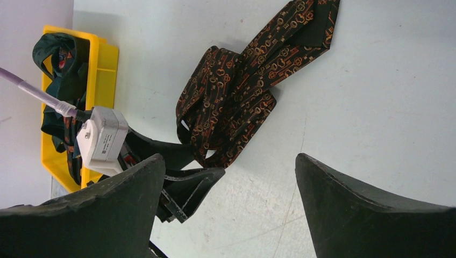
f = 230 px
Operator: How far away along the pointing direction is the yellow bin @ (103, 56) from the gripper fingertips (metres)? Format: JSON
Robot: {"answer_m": 0.327}
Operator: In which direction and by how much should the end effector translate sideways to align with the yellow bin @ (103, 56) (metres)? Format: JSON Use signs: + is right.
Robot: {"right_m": -0.254}
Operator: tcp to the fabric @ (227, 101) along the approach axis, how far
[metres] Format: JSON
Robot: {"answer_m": 0.160}
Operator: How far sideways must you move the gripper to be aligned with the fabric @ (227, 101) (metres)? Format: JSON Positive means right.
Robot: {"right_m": -0.003}
